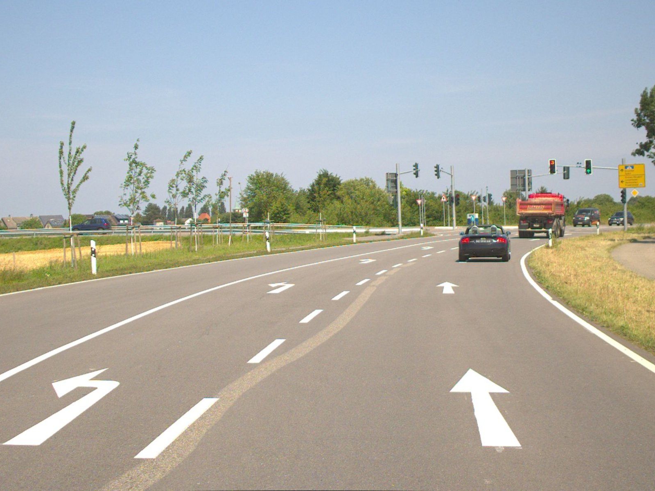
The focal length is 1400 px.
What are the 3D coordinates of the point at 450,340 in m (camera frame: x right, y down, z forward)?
(1.50, 1.15, 17.16)

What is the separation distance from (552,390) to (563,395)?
34 centimetres

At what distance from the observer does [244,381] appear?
12.9 metres

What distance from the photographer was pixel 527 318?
2092cm

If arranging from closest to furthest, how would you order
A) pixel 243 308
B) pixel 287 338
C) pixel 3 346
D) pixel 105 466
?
pixel 105 466, pixel 3 346, pixel 287 338, pixel 243 308

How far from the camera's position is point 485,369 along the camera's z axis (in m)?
13.9

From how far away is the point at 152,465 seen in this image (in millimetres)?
8410

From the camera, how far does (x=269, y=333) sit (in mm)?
18273

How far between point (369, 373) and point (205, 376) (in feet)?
5.11

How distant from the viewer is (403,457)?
346 inches

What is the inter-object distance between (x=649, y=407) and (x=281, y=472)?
13.4ft

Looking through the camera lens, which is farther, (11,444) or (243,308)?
(243,308)

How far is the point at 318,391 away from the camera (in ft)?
39.4

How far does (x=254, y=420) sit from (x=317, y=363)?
13.0ft

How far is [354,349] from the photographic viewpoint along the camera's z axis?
15888 millimetres

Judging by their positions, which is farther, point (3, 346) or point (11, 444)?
point (3, 346)

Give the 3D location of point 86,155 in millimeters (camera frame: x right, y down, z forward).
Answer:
(-10411, -3860, 60282)

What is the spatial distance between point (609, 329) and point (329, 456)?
1101 centimetres

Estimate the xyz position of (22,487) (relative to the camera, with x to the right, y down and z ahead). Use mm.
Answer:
(-1687, 1330, 7725)

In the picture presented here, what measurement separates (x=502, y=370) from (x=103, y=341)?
17.1 feet

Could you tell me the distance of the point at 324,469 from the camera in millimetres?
8251

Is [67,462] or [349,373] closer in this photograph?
[67,462]

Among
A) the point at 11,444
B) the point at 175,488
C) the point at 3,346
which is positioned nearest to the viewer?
the point at 175,488
